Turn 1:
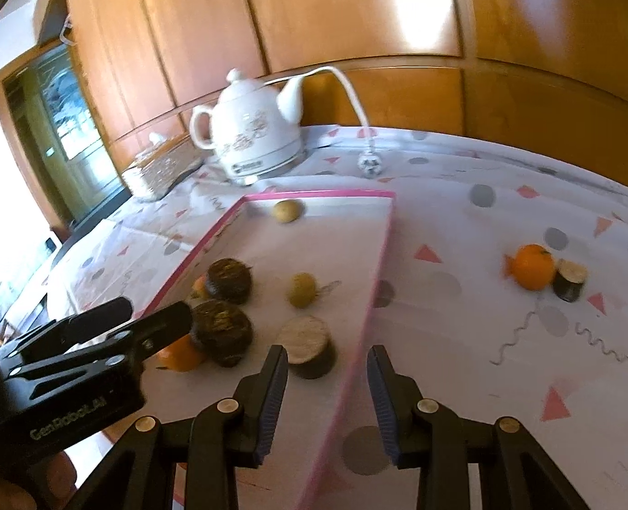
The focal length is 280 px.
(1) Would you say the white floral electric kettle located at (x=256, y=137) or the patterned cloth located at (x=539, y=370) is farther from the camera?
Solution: The white floral electric kettle.
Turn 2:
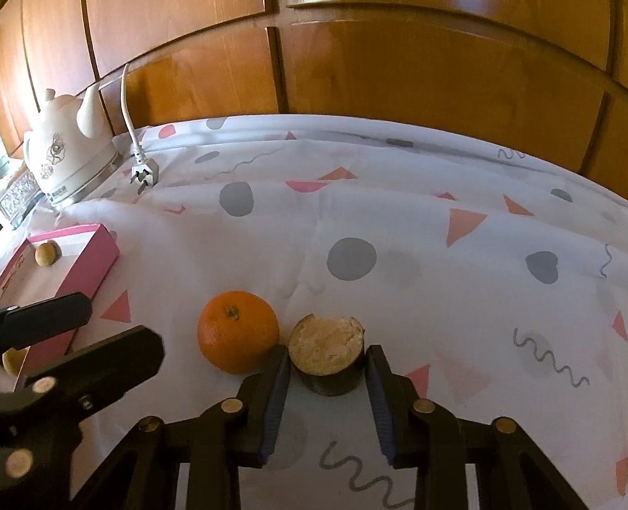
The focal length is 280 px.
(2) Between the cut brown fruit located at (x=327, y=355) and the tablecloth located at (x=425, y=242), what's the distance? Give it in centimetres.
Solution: 10.3 cm.
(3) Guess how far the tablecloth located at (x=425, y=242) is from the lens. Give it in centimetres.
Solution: 17.0 cm.
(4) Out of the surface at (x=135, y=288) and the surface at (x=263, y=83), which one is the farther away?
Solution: The surface at (x=263, y=83).
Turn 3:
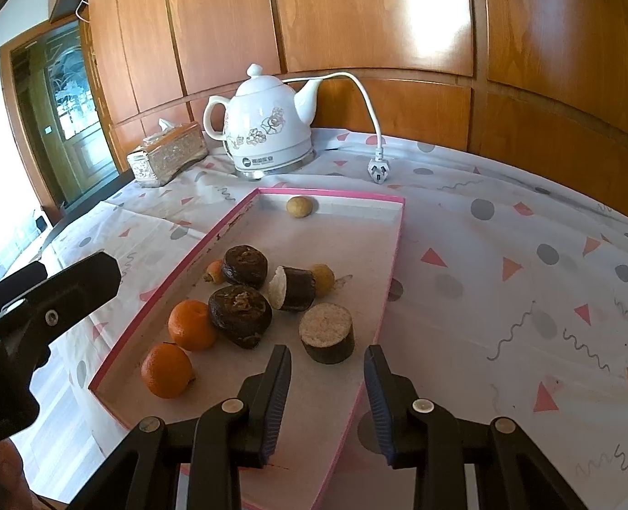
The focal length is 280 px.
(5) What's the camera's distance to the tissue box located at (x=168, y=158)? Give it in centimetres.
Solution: 54.3 cm.
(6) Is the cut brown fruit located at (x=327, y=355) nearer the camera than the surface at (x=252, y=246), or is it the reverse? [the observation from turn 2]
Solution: The cut brown fruit located at (x=327, y=355).
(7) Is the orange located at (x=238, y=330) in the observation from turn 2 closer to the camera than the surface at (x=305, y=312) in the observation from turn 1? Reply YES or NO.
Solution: YES.
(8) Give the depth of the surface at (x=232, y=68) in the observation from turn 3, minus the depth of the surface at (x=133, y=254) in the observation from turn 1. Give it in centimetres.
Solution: 16.8 cm.
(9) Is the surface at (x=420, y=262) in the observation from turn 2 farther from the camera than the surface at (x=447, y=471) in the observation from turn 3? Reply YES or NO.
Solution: YES.
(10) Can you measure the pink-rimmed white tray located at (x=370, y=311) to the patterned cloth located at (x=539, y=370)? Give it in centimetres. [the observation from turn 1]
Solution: 13.2 cm.
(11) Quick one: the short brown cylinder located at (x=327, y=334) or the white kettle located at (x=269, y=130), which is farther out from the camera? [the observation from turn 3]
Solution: The white kettle.
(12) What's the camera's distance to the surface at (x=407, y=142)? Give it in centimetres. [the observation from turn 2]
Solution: 27.1 cm.
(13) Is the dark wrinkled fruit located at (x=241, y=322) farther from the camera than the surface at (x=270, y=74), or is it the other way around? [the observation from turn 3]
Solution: The surface at (x=270, y=74).
